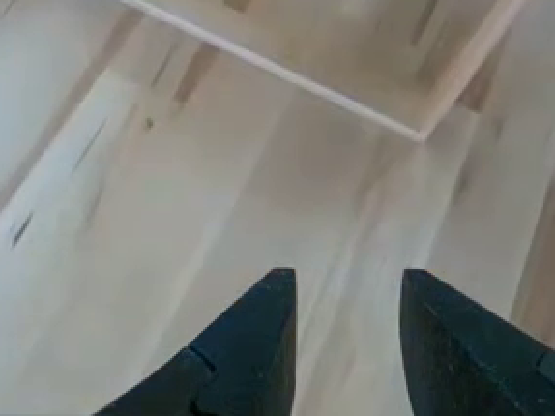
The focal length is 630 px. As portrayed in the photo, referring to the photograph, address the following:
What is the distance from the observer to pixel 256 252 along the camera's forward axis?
11.12 inches

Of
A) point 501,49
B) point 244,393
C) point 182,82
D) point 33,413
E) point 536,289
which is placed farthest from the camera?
point 501,49

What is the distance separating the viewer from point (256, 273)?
279mm

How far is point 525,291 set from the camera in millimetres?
288

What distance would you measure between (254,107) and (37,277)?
0.126 m

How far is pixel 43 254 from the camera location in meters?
0.273

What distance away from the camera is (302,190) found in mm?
295

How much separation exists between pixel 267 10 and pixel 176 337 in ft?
0.576

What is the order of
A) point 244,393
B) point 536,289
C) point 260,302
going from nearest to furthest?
point 244,393, point 260,302, point 536,289

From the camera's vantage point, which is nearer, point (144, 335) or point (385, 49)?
point (144, 335)

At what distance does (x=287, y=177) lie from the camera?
297mm

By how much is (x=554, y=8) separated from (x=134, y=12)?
23.6 centimetres

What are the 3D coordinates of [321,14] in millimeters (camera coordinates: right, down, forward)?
(24, -104, 333)

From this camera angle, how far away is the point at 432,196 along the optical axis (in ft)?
0.988

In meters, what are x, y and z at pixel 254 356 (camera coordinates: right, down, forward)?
(-0.003, 0.017, 0.072)

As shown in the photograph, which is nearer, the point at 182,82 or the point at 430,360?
the point at 430,360

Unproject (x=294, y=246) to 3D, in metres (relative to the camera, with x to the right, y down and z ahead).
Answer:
(0.008, 0.017, 0.285)

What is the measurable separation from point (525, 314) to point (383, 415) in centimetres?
8.2

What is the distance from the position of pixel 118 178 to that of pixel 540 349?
239 millimetres

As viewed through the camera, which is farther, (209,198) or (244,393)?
(209,198)

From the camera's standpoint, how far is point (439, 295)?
0.093m

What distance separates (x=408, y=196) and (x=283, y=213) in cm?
6.2

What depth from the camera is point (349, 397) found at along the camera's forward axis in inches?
10.37
